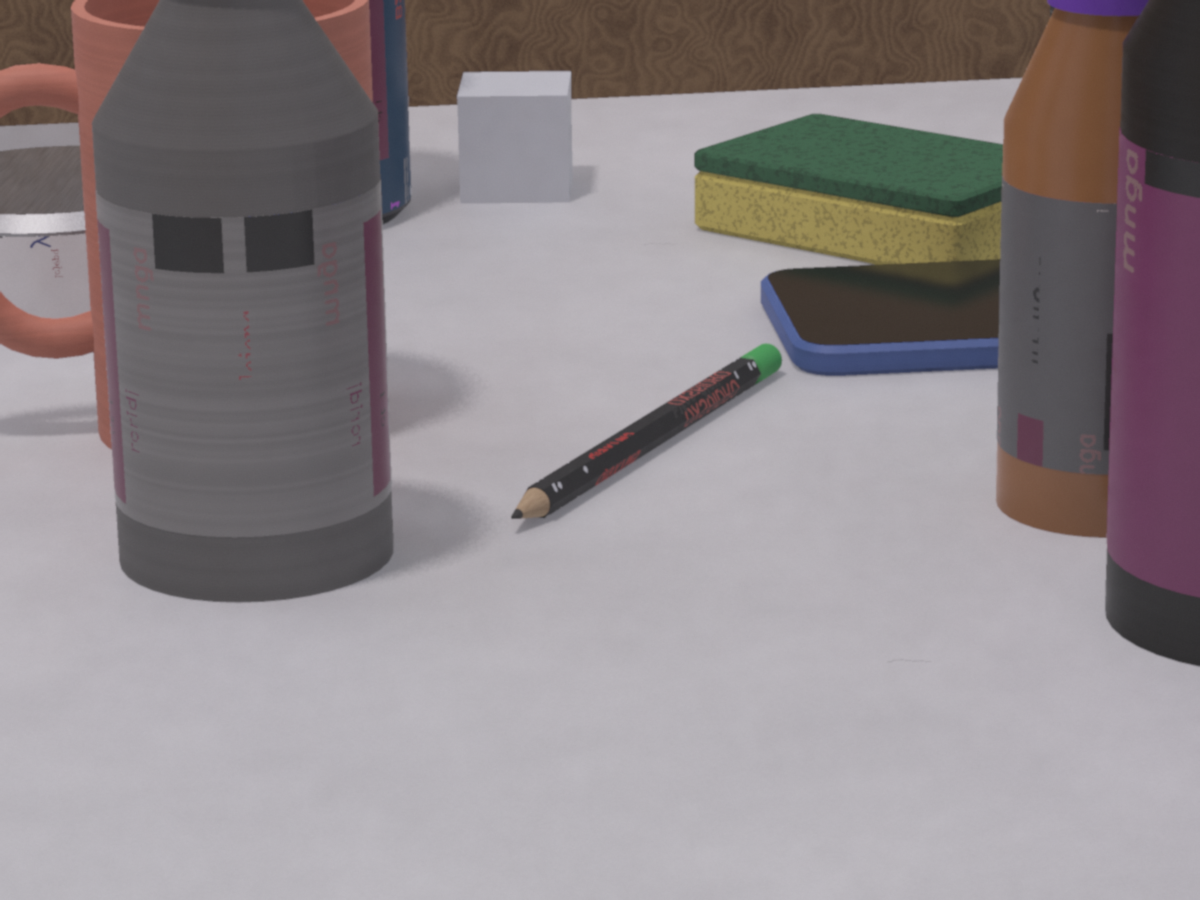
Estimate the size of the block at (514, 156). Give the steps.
Actual size ≈ 4.2 cm
Edges: (514, 72), (515, 202)
Size in pixels = √((515 − 514)² + (202 − 72)²) = 130 px
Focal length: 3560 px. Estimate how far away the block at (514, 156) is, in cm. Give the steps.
Distance = focal length × actual size / size in pixels = 3560 × 4.2 / 130 = 115.0 cm
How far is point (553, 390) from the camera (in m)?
0.91
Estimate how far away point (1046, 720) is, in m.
0.70
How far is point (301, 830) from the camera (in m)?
0.66
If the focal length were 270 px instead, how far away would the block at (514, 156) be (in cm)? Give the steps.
Distance = focal length × actual size / size in pixels = 270 × 4.2 / 130 = 8.7 cm
